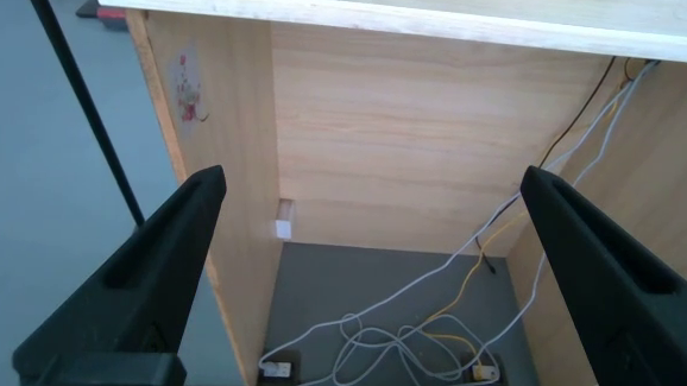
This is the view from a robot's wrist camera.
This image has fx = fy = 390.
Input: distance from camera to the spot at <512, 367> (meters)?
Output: about 1.08 m
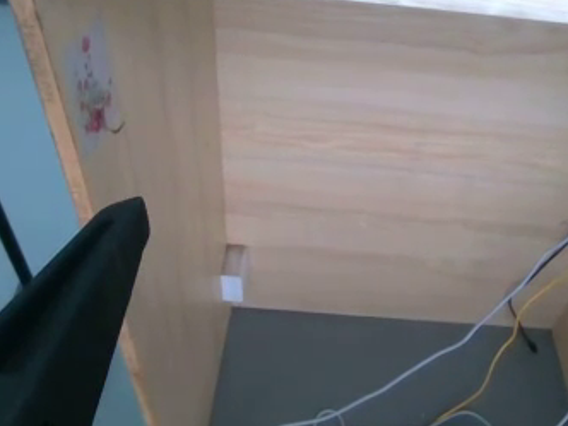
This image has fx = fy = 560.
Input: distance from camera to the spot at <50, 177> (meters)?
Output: about 1.58 m
